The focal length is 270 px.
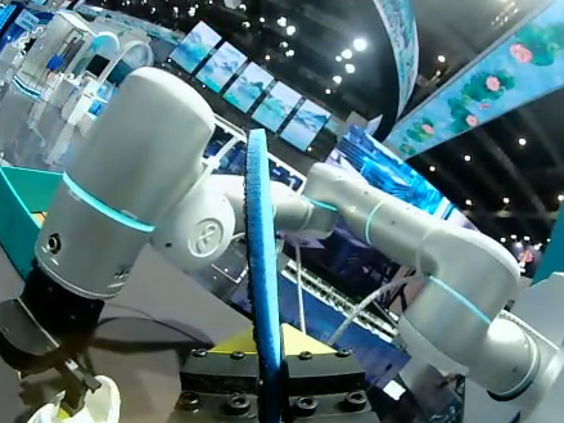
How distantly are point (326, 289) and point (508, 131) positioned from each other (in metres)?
4.412

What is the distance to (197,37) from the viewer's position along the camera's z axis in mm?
6075

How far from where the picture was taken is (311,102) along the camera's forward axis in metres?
6.628

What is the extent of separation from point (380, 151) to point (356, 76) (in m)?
3.780

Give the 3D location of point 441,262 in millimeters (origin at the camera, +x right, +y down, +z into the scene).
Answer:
(210, 65, 310)

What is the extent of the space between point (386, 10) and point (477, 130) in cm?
292.0

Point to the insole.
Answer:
(260, 304)

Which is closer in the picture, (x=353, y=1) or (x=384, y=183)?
(x=384, y=183)

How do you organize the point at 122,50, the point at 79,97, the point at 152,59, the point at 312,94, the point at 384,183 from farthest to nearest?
the point at 312,94 → the point at 152,59 → the point at 122,50 → the point at 79,97 → the point at 384,183

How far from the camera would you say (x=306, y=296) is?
2162mm

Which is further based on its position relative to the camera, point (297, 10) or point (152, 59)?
point (152, 59)

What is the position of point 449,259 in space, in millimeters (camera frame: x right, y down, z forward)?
(218, 59, 303)

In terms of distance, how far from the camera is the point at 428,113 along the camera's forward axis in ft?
14.674

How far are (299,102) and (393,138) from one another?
2530mm

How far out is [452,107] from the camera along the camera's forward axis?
3862 mm

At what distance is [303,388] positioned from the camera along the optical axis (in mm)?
69

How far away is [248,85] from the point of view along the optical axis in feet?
21.629

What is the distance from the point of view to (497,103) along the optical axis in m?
2.995
